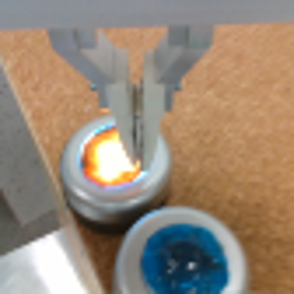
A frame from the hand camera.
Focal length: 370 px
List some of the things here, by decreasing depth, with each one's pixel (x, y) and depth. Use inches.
gray metal block: [26, 183], 58.6 in
silver metal can: [106, 204], 8.2 in
silver metal can: [127, 274], 7.2 in
white jar with blue gel: [173, 250], 7.1 in

